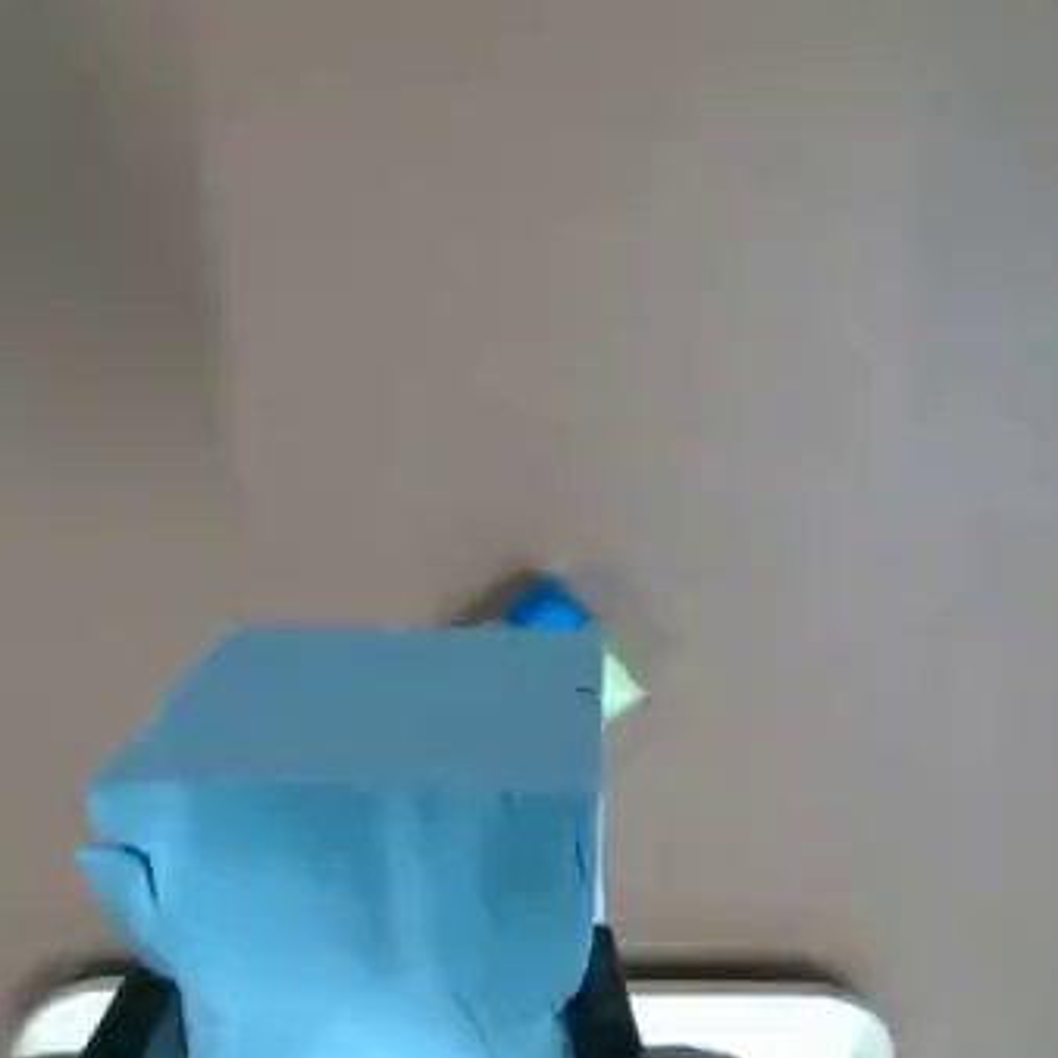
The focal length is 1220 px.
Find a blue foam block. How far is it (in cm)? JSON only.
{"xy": [342, 837], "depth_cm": 12.8}
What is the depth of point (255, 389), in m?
0.334
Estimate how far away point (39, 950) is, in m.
0.406
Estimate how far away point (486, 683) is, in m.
0.151
